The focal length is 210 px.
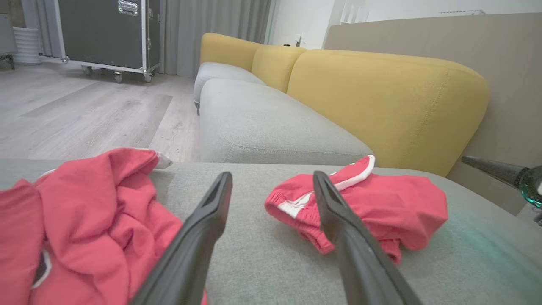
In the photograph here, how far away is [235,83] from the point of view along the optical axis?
1203 millimetres

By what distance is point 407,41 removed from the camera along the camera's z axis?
1.013 meters

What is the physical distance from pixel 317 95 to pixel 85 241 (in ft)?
3.865

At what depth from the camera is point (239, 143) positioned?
0.539m

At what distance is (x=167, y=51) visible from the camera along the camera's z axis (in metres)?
2.828

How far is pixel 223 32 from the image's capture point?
2927 millimetres

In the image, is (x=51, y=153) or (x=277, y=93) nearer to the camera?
(x=51, y=153)

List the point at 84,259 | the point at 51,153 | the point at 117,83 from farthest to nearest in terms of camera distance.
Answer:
1. the point at 117,83
2. the point at 51,153
3. the point at 84,259

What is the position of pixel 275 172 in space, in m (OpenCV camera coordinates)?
(0.006, 0.017, 0.348)

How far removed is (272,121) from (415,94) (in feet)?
1.523

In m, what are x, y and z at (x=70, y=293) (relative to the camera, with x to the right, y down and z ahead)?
(-0.123, 0.080, 0.118)

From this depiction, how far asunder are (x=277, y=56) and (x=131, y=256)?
1.850 metres

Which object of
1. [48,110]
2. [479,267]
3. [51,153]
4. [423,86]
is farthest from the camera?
[48,110]

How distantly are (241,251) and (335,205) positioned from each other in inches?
5.35

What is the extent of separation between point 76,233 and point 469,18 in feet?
4.162

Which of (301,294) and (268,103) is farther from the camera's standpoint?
(268,103)

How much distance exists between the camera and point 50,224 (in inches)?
5.44

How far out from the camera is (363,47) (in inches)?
50.42

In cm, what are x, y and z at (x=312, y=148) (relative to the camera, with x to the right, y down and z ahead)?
(11.9, -3.8, 60.5)

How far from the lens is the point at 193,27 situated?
2.789 metres

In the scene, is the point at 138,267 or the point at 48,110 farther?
the point at 48,110

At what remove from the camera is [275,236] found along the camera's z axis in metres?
0.216

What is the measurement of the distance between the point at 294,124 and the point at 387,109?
1.148 feet
